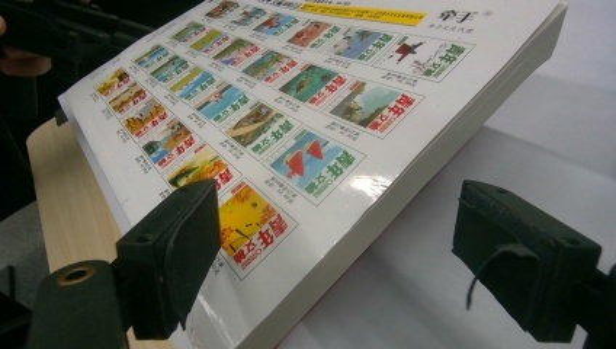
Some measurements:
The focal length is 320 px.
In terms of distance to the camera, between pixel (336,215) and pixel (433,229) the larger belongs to pixel (433,229).
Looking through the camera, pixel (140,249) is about 5.8cm away.
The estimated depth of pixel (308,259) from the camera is 9.6cm.
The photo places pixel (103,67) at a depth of 23.9cm.
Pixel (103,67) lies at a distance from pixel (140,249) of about 24.0cm.
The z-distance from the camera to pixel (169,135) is 16.1cm.
